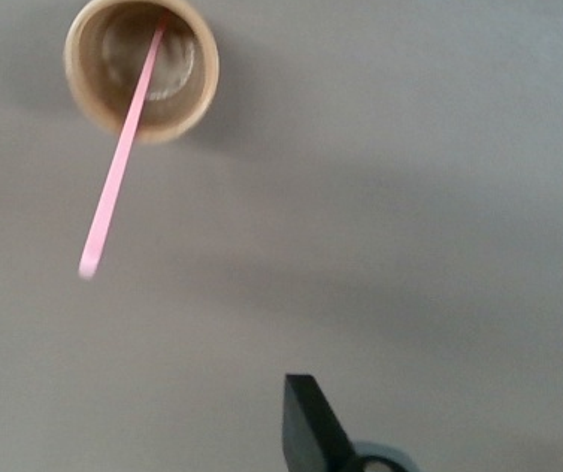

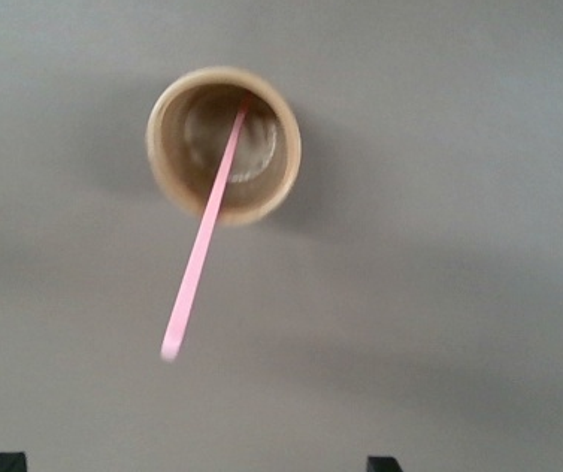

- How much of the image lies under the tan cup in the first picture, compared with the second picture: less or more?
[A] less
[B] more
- [B]
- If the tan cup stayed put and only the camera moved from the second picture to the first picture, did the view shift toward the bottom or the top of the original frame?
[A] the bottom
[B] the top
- [A]
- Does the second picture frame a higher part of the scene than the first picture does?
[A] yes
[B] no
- [A]
